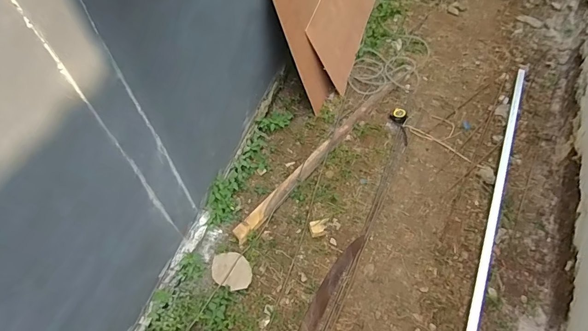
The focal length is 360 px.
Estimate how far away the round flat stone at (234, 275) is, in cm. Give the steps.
Endpoints: (211, 271), (252, 271)
Actual size ≈ 15.2 cm
Apparent size = 252 - 211 = 41 px
Distance = focal length × actual size / apparent size = 360 × 15.2 / 41 = 133.5 cm
